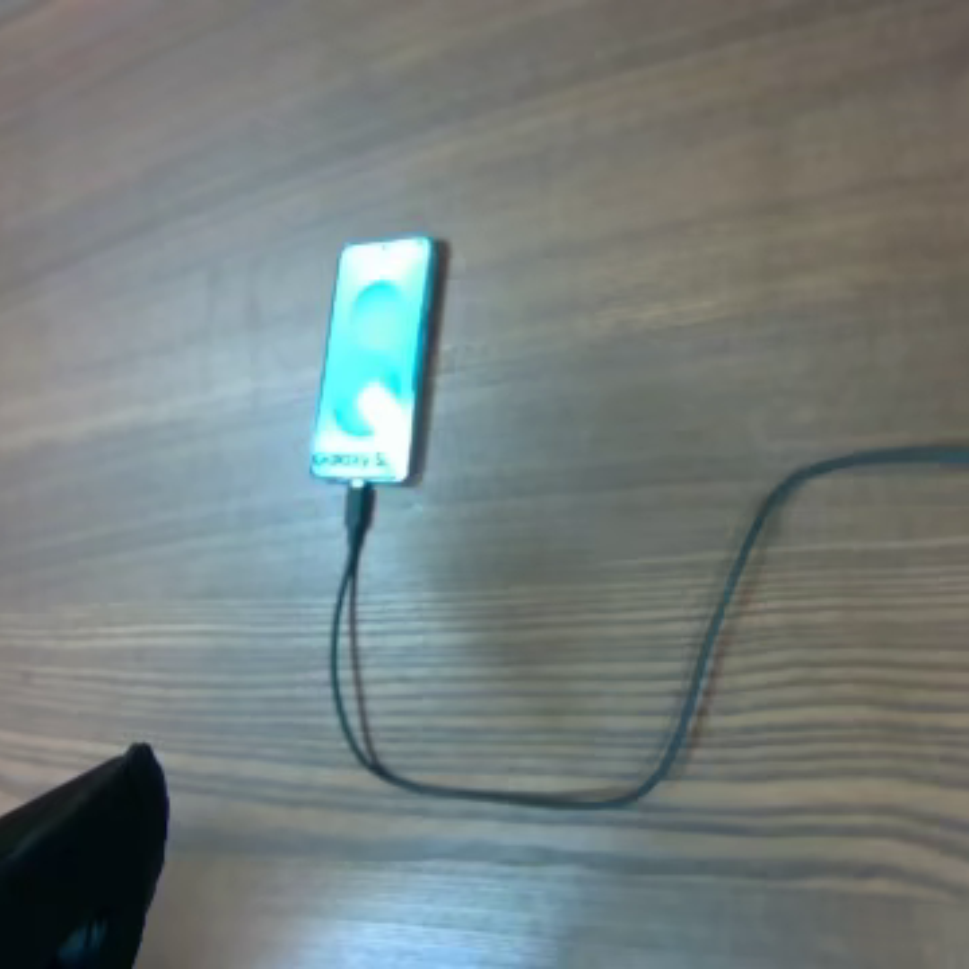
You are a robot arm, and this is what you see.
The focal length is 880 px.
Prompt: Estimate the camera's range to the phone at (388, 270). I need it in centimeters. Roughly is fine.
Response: 52 cm, roughly.

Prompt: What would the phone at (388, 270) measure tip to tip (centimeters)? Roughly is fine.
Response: Roughly 14 cm at its longest.

